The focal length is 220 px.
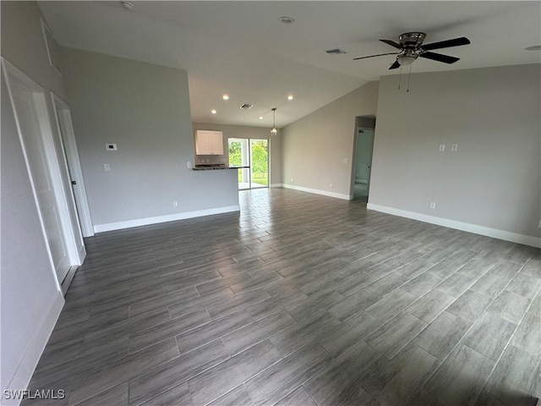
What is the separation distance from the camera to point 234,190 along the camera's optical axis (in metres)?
5.50

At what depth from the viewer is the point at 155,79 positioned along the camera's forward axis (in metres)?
4.21

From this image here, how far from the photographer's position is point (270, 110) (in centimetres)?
727

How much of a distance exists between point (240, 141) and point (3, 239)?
800cm

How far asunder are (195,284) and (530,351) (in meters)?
2.94

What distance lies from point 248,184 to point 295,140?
2.68 m

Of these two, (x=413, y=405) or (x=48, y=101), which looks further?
(x=48, y=101)

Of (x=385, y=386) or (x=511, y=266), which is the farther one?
(x=511, y=266)

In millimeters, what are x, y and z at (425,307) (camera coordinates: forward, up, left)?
(2133, -1009, -1499)

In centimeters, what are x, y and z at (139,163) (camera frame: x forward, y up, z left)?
(432, 77, 258)

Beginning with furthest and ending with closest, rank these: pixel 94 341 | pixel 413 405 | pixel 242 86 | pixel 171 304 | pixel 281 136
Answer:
pixel 281 136
pixel 242 86
pixel 171 304
pixel 94 341
pixel 413 405

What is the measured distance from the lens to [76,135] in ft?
12.3

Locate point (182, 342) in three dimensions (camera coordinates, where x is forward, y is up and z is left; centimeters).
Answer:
(174, -110, 70)

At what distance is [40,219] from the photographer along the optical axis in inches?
77.2

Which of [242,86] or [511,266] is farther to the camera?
[242,86]

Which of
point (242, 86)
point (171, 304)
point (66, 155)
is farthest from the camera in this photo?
point (242, 86)

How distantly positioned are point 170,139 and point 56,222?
8.15ft

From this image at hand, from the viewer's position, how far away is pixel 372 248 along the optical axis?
3.42m

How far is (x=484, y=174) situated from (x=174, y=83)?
19.6 ft

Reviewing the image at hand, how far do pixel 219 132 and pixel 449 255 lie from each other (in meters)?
7.14

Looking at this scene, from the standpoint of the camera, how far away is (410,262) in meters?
2.98

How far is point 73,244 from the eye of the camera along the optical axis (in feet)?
9.47

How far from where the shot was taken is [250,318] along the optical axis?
6.52 ft
